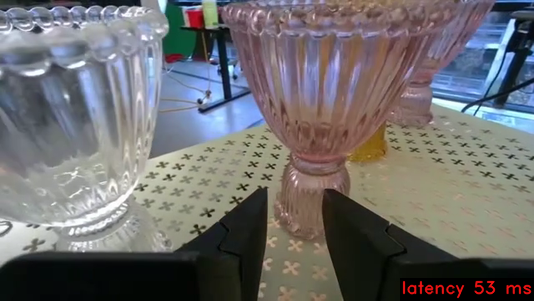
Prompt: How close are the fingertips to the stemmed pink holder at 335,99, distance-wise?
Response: 4.8cm

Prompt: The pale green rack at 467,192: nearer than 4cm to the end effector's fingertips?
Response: nope

